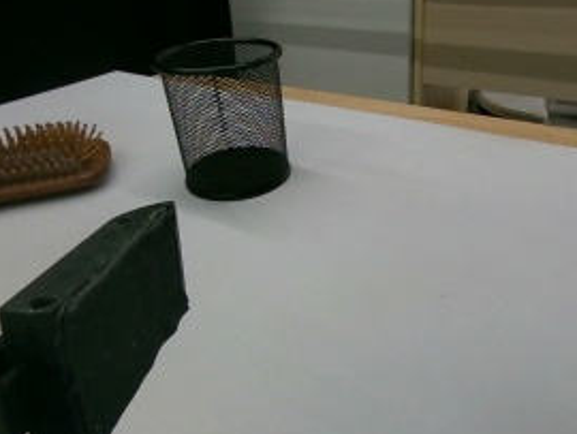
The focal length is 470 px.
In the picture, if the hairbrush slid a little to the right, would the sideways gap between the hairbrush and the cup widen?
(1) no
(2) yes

1

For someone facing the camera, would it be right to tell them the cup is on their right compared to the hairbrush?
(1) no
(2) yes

1

